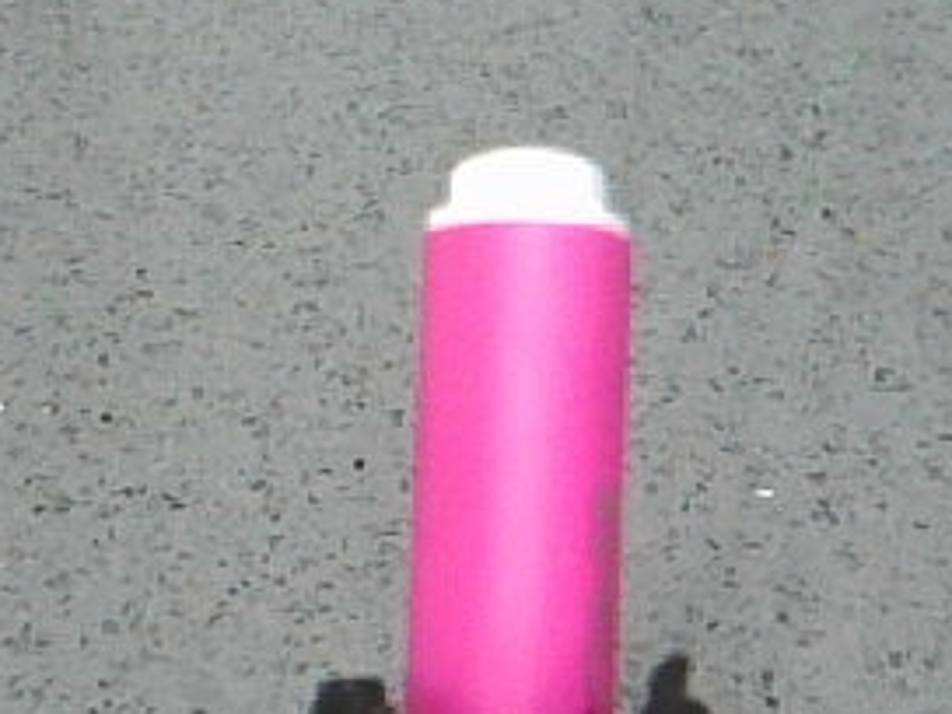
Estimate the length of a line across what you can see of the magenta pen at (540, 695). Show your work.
Physical size: about 1.3 cm
Edges: (409, 690), (615, 698)
Size in pixels = sqrt((615 - 409)^2 + (698 - 690)^2) = 206 px
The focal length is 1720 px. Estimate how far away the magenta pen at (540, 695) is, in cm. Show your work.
Distance from the camera = focal length * physical size / size in pixels = 1720 * 1.3 / 206 = 10.9 cm
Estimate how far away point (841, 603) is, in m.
0.276
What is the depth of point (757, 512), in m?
0.289
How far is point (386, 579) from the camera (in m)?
0.278
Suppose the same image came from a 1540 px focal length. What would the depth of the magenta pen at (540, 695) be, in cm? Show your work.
Distance from the camera = focal length * physical size / size in pixels = 1540 * 1.3 / 206 = 9.7 cm
